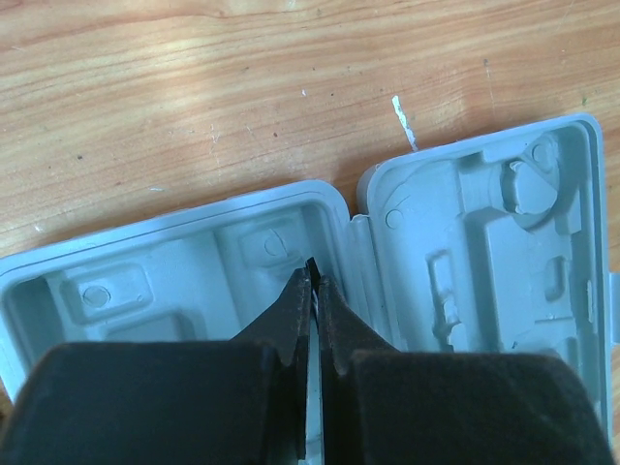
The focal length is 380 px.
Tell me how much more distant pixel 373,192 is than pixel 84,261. approximately 0.9 in
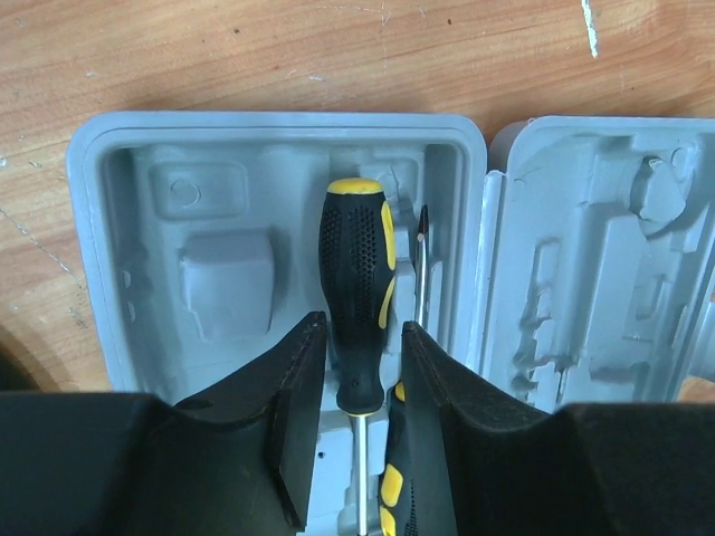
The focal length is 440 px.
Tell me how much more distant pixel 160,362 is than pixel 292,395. approximately 2.5 in
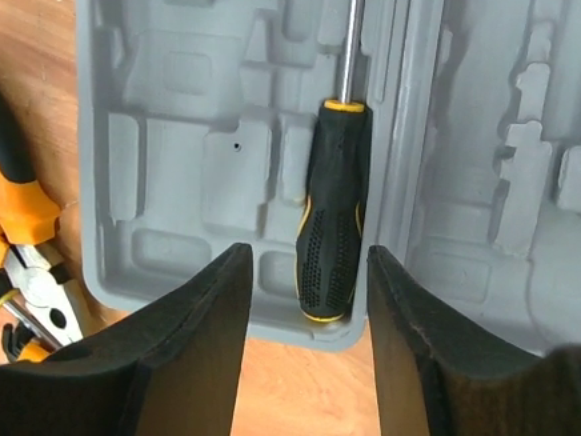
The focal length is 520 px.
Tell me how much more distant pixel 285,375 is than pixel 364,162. approximately 2.4 in
